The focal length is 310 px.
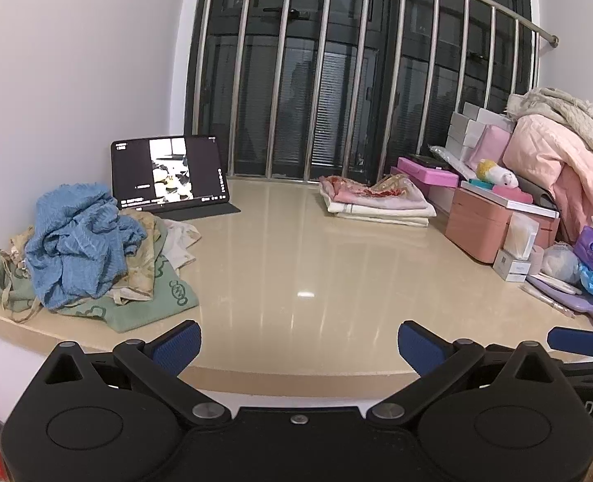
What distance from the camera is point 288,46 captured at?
2.883 feet

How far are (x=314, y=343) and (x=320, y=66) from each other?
852mm

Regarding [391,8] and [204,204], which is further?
[391,8]

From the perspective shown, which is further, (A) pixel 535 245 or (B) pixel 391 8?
(B) pixel 391 8

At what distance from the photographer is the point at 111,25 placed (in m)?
0.46

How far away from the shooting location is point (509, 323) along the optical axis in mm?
377

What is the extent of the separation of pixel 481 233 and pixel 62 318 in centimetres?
73.5

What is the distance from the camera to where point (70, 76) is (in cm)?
39.5

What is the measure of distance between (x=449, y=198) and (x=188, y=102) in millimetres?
903

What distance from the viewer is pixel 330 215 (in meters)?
0.73

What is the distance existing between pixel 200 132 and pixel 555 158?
1057mm

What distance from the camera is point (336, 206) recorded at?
0.71 m

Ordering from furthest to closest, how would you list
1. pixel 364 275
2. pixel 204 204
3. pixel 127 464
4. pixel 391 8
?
pixel 391 8 → pixel 204 204 → pixel 364 275 → pixel 127 464

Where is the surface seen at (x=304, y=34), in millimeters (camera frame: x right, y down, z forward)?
(25, -697, 865)

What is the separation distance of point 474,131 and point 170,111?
1.02 metres

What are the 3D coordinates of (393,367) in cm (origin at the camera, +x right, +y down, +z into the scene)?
(10.5, 13.7, 30.0)

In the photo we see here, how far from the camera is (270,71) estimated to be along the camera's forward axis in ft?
2.96

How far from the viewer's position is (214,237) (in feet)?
1.84

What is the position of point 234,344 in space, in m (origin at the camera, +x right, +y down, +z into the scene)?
(-0.068, 0.112, 0.315)

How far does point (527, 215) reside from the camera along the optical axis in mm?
508

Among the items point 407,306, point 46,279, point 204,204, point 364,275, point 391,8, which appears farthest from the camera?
point 391,8

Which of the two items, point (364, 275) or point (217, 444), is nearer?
point (217, 444)

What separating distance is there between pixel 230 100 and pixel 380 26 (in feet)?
1.96
